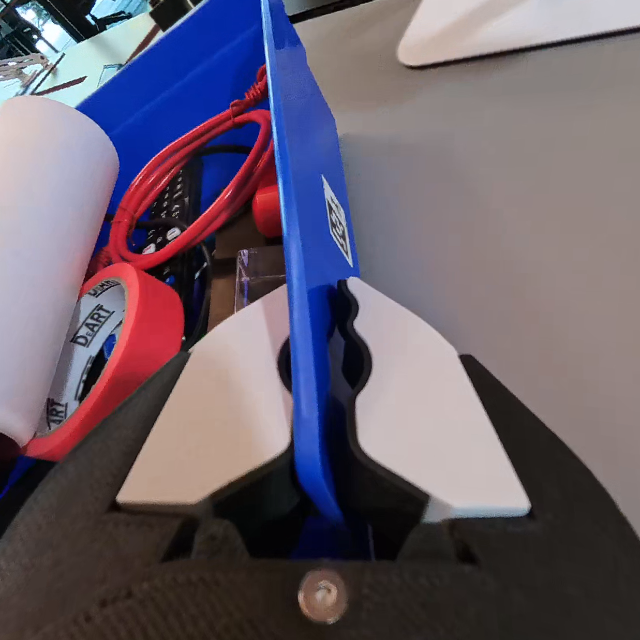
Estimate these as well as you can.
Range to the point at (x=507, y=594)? 0.052 meters.
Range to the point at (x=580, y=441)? 0.148 meters.
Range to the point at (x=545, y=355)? 0.166 meters.
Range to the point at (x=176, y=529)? 0.063 meters.
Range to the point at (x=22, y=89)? 1.056 meters.
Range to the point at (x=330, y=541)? 0.100 meters.
